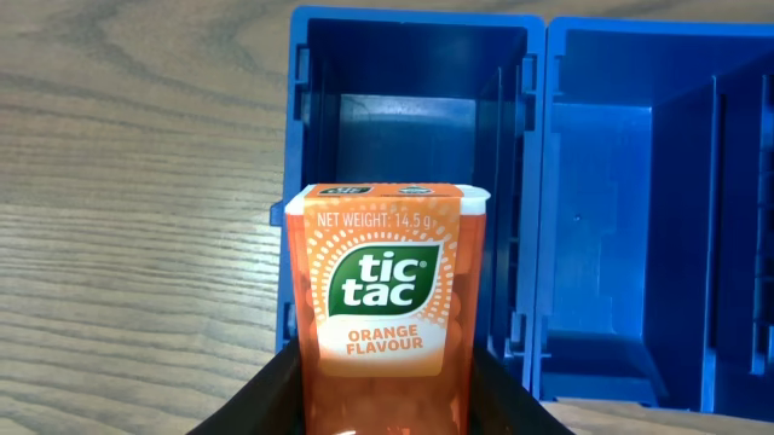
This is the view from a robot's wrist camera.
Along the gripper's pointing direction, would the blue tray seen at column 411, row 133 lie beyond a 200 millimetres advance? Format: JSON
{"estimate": false}

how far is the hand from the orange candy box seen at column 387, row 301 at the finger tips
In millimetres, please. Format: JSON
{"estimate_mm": 33}

